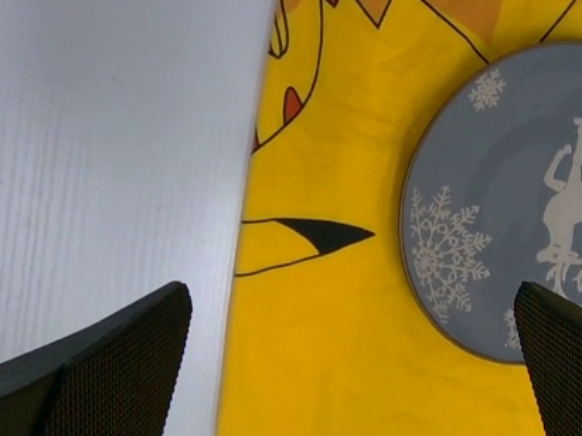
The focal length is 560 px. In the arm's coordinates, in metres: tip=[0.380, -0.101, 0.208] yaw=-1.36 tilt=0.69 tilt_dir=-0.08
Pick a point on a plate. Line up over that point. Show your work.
Plate: pixel (552, 176)
Where the gripper would land: (279, 193)
Error right in the picture: about 0.177 m
Error up in the picture: about 0.006 m
Picture right, in the arm's axes = (cos(yaw), sin(yaw)) = (cos(-1.36), sin(-1.36)) = (0.209, -0.978)
Picture up, in the arm's axes = (-sin(yaw), cos(yaw)) = (0.978, 0.209)
Move = error right * picture right + error up * picture up = 0.177 * (0.209, -0.978) + 0.006 * (0.978, 0.209) = (0.043, -0.172) m
New position = tip + move = (0.380, -0.101) + (0.043, -0.172) = (0.423, -0.273) m
Length of the move = sqrt(0.043^2 + (-0.172)^2) = 0.177 m
Already lined up (within 0.02 m)? 0.177 >= 0.02, so no
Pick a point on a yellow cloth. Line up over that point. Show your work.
Yellow cloth: pixel (357, 418)
Where the gripper would land: (279, 193)
Error right in the picture: about 0.050 m
Error up in the picture: about -0.159 m
Picture right, in the arm's axes = (cos(yaw), sin(yaw)) = (cos(-1.36), sin(-1.36)) = (0.209, -0.978)
Picture up, in the arm's axes = (-sin(yaw), cos(yaw)) = (0.978, 0.209)
Move = error right * picture right + error up * picture up = 0.050 * (0.209, -0.978) + (-0.159) * (0.978, 0.209) = (-0.145, -0.082) m
New position = tip + move = (0.380, -0.101) + (-0.145, -0.082) = (0.235, -0.183) m
Length of the move = sqrt((-0.145)^2 + (-0.082)^2) = 0.167 m
Already lined up (within 0.02 m)? 0.167 >= 0.02, so no
